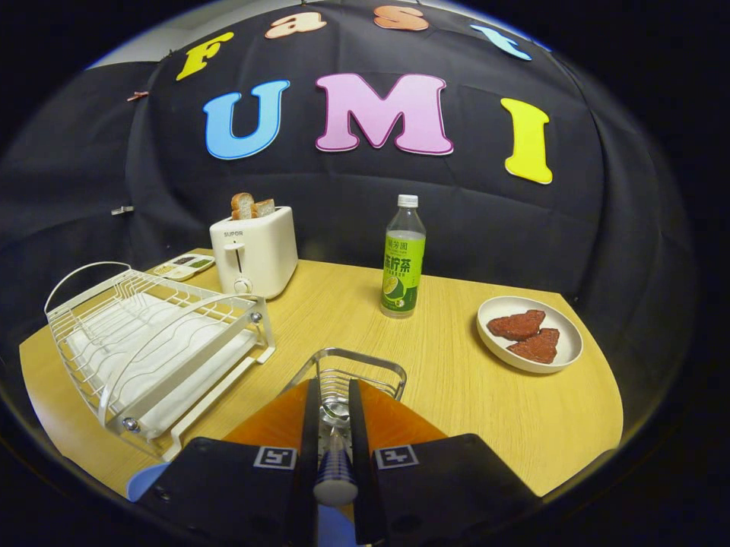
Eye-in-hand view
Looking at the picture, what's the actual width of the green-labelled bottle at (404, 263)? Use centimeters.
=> 5.7
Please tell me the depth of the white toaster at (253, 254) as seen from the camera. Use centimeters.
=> 39.3
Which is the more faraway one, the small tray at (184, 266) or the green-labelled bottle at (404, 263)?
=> small tray
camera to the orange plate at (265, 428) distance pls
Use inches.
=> 3.4
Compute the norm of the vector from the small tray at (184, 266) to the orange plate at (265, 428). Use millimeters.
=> 630
